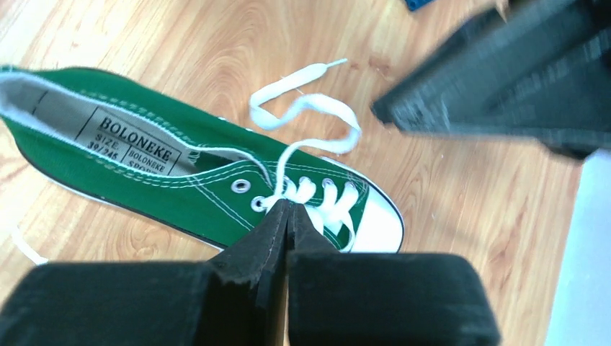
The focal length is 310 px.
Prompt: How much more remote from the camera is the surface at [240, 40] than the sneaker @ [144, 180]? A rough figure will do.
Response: 82 millimeters

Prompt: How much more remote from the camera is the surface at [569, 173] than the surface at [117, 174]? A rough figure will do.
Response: 327 millimeters

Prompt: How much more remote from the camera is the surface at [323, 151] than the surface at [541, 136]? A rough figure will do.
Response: 137 millimeters

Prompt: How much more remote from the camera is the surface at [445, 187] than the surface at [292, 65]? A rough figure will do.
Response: 87 millimeters

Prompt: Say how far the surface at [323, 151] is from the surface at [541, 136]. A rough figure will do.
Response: 156 millimeters

